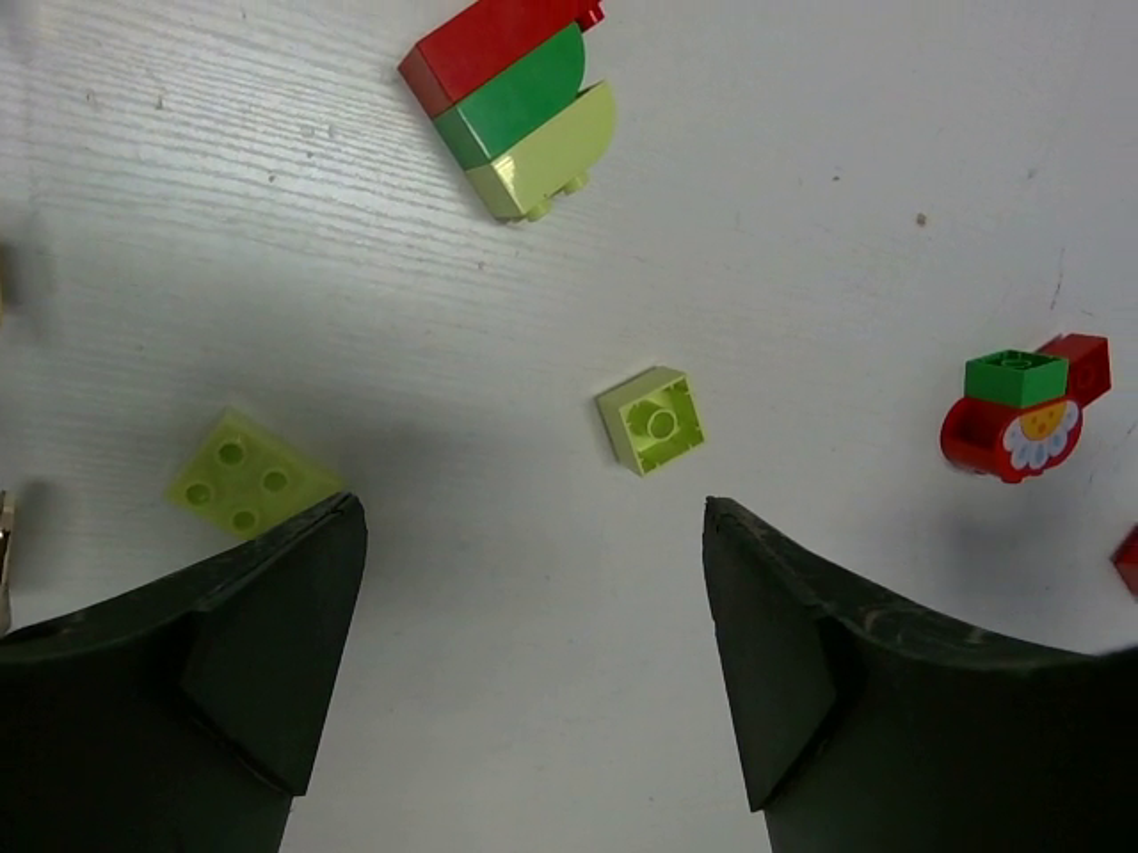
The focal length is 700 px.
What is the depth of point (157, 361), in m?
0.22
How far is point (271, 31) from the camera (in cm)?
21.1
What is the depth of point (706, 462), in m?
0.31
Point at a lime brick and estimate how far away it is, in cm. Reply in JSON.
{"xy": [649, 416], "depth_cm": 27.1}
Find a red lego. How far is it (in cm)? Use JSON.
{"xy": [1089, 354], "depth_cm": 36.0}
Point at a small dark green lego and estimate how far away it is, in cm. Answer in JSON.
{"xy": [1009, 377], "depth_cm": 34.1}
